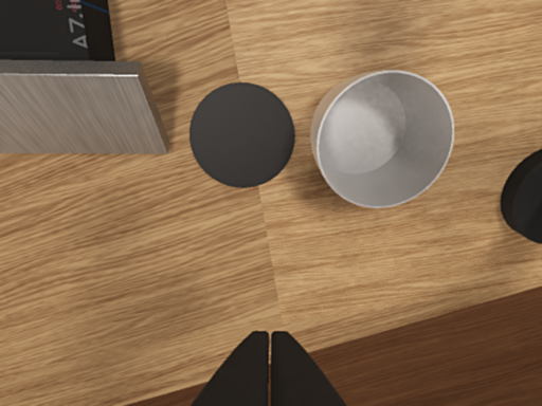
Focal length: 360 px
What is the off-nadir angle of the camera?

20 degrees

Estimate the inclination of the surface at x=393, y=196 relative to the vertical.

1 degree

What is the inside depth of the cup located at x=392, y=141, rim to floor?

0.07 m

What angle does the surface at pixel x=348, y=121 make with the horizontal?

0 degrees

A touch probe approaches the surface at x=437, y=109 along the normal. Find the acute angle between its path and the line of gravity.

89 degrees

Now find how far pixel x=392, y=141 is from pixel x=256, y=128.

0.12 m

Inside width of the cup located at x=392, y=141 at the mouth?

0.09 m

